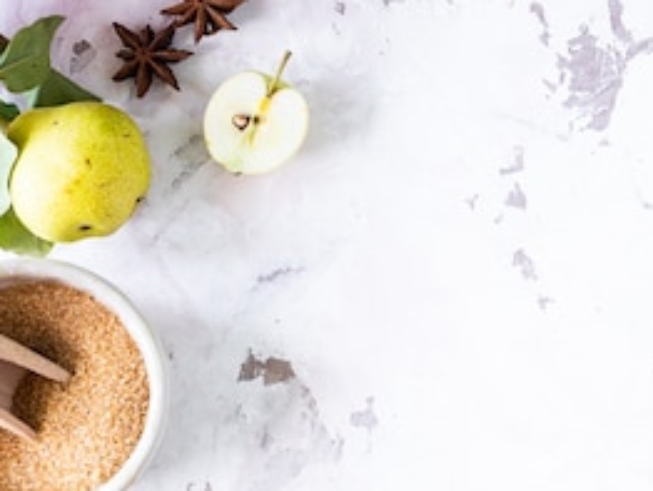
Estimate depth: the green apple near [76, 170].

105.1 centimeters

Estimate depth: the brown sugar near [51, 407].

107.6 centimeters

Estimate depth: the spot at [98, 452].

106.9 centimeters

